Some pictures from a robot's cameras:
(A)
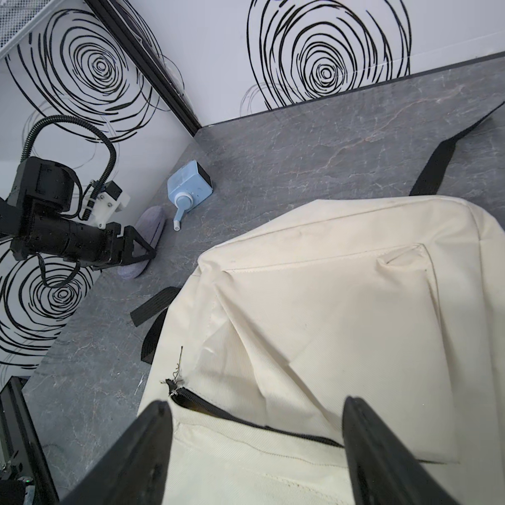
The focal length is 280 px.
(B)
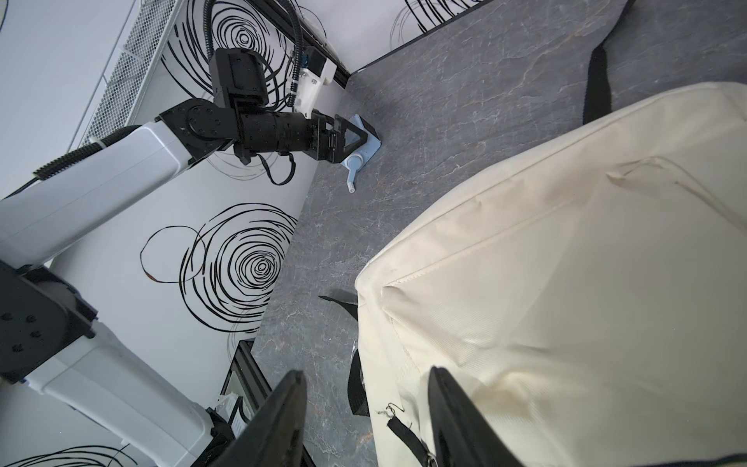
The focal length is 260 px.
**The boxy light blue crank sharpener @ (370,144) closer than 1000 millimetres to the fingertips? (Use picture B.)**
yes

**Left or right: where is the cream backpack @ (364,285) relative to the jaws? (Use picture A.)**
right

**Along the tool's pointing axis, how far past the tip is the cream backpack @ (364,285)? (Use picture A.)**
145 millimetres

